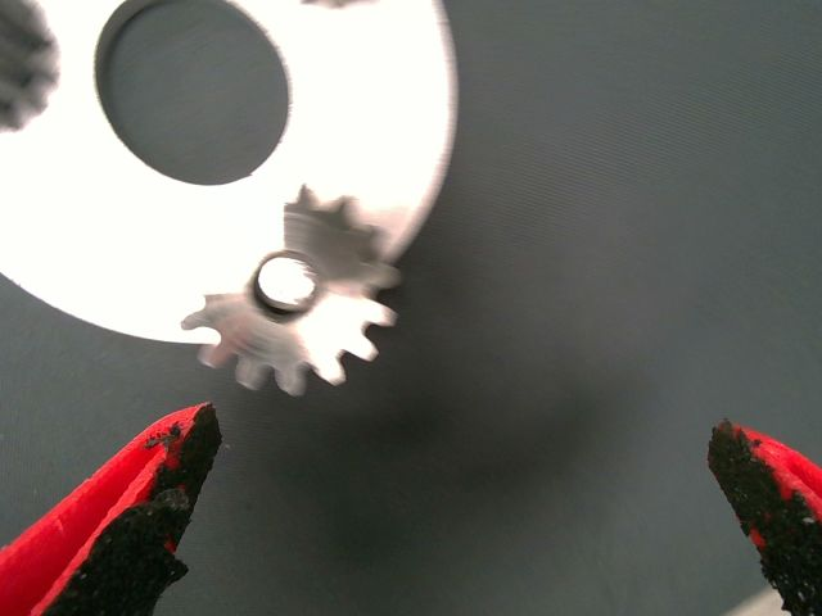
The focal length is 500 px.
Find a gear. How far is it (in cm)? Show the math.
Pixel: (303, 311)
Edge pixels: (240, 383), (374, 232)
Size in the image = sqrt((374 - 240)^2 + (383 - 232)^2) = 202 px
Actual size ≈ 4.5 cm
Distance = focal length * actual size / size in the image = 500 * 4.5 / 202 = 11.1 cm
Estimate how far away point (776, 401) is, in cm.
20.4
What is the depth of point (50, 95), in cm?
11.9
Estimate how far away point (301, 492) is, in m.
0.164
